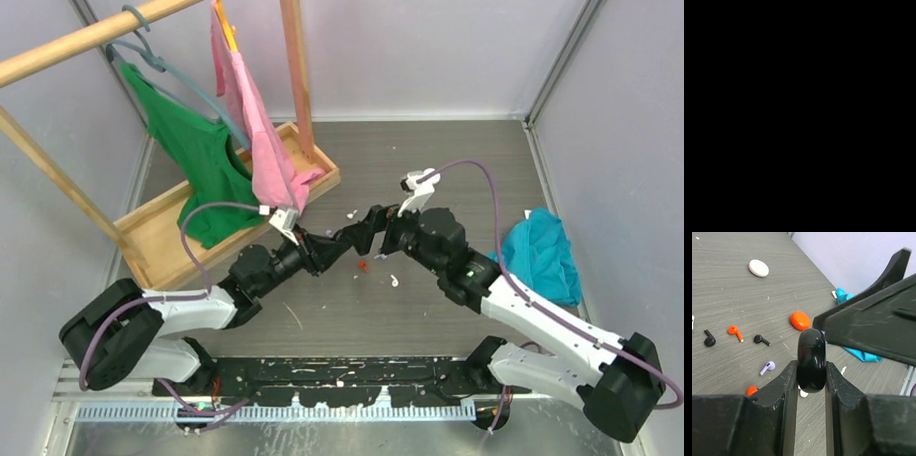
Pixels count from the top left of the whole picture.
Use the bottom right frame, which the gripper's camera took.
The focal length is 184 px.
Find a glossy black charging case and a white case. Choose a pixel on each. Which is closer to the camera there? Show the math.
Glossy black charging case: at (812, 354), depth ≈ 12.0 cm
White case: at (759, 267), depth ≈ 45.6 cm
Comparison: 12.0 < 45.6
Closer to the camera: glossy black charging case
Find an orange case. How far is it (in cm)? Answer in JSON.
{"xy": [800, 320], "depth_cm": 41.9}
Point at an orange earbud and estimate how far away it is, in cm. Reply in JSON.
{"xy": [734, 331], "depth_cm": 31.7}
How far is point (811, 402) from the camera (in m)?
0.33
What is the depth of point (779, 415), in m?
0.07
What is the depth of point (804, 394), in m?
0.33
